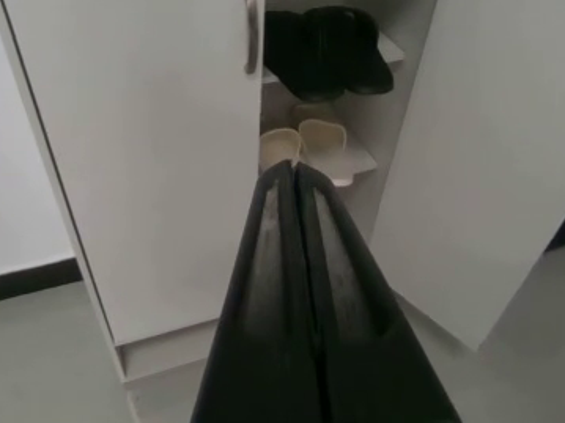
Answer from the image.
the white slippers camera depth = 92.1cm
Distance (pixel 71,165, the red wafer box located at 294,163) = can't see any red wafer box
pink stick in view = N
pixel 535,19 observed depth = 57.1cm
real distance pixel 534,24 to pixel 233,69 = 33.3cm
